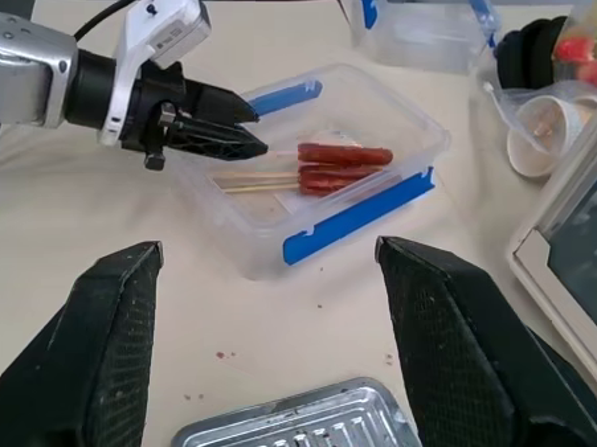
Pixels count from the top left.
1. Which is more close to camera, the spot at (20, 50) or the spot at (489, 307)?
The spot at (489, 307)
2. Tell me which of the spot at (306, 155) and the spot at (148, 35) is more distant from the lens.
The spot at (306, 155)
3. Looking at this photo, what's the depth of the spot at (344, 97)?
Around 516 millimeters
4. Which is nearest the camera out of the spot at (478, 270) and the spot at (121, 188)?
The spot at (478, 270)
